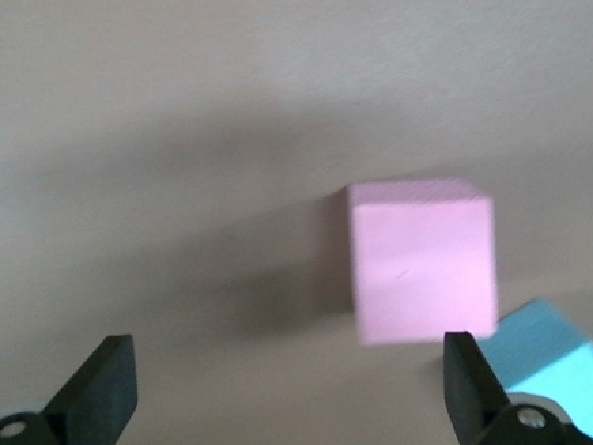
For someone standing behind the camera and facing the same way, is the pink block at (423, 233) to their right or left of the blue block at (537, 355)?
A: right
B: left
B: left
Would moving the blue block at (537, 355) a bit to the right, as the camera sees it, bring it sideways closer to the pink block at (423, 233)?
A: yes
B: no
B: no
